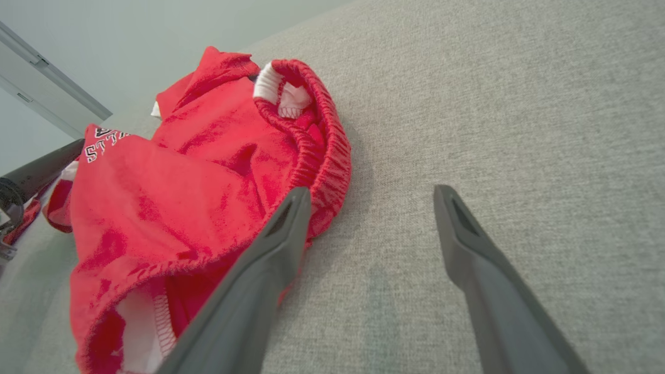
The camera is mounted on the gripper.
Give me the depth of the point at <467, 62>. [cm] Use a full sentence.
From the viewpoint of this photo, the point at <467, 62> is 17.5 cm away.
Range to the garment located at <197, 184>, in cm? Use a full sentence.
Looking through the camera, the garment located at <197, 184> is about 18.1 cm away.
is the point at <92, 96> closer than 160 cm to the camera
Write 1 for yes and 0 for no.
1
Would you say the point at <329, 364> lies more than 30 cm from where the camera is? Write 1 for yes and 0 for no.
0
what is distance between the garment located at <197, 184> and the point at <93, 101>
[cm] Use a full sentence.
The real-world distance between the garment located at <197, 184> and the point at <93, 101> is approximately 117.9 cm.
